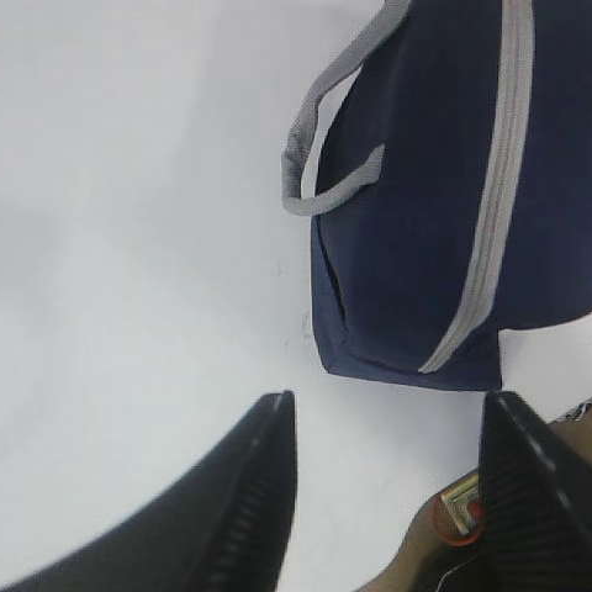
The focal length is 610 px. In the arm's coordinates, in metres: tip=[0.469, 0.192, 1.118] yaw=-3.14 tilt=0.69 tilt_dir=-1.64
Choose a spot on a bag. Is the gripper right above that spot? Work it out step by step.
Bag: at (465, 225)
Spot straight below the gripper: (354, 471)
Error right in the picture ~ 0.044 m
Error up in the picture ~ 0.105 m
Picture right, in the arm's axes = (cos(yaw), sin(yaw)) = (cos(-3.14), sin(-3.14)) = (-1.000, -0.002)
Picture up, in the arm's axes = (-sin(yaw), cos(yaw)) = (0.002, -1.000)
Move = error right * picture right + error up * picture up = 0.044 * (-1.000, -0.002) + 0.105 * (0.002, -1.000) = (-0.044, -0.105) m
Target = tip + move = (0.469, 0.192) + (-0.044, -0.105) = (0.425, 0.087) m
Length of the move = sqrt((-0.044)**2 + (-0.105)**2) = 0.114 m
Lined up (within 0.02 m)? 0.114 >= 0.02, so no
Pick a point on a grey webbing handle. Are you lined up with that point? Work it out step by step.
Grey webbing handle: at (308, 111)
Spot straight below the gripper: (354, 471)
Error right in the picture ~ -0.036 m
Error up in the picture ~ 0.214 m
Picture right, in the arm's axes = (cos(yaw), sin(yaw)) = (cos(-3.14), sin(-3.14)) = (-1.000, -0.002)
Picture up, in the arm's axes = (-sin(yaw), cos(yaw)) = (0.002, -1.000)
Move = error right * picture right + error up * picture up = -0.036 * (-1.000, -0.002) + 0.214 * (0.002, -1.000) = (0.036, -0.214) m
Target = tip + move = (0.469, 0.192) + (0.036, -0.214) = (0.505, -0.022) m
Length of the move = sqrt(0.036**2 + (-0.214)**2) = 0.217 m
Lined up (within 0.02 m)? 0.217 >= 0.02, so no
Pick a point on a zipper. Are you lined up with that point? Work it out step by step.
Zipper: at (514, 80)
Spot straight below the gripper: (354, 471)
Error right in the picture ~ 0.066 m
Error up in the picture ~ 0.173 m
Picture right, in the arm's axes = (cos(yaw), sin(yaw)) = (cos(-3.14), sin(-3.14)) = (-1.000, -0.002)
Picture up, in the arm's axes = (-sin(yaw), cos(yaw)) = (0.002, -1.000)
Move = error right * picture right + error up * picture up = 0.066 * (-1.000, -0.002) + 0.173 * (0.002, -1.000) = (-0.066, -0.173) m
Target = tip + move = (0.469, 0.192) + (-0.066, -0.173) = (0.403, 0.019) m
Length of the move = sqrt((-0.066)**2 + (-0.173)**2) = 0.185 m
Lined up (within 0.02 m)? 0.185 >= 0.02, so no
